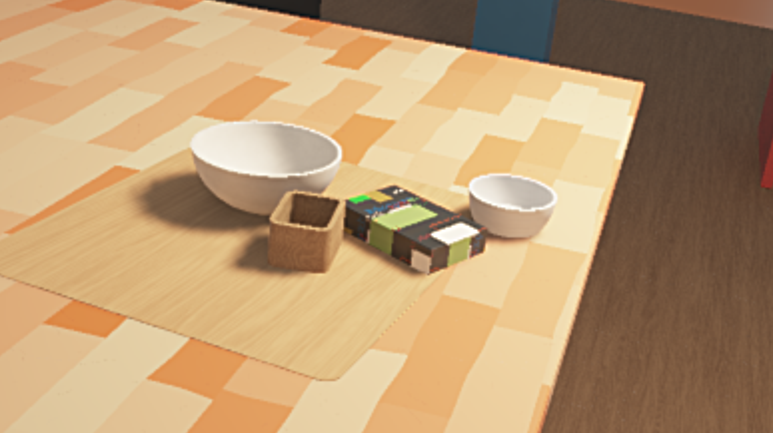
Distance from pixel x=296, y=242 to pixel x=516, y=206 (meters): 0.273
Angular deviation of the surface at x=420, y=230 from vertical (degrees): 89
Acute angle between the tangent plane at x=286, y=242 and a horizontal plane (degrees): 90
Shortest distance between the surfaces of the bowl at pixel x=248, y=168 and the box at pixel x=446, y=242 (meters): 0.019
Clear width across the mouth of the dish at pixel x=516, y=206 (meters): 0.082
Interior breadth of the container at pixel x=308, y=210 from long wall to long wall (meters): 0.045
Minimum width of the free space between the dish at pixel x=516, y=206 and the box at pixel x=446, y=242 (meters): 0.030
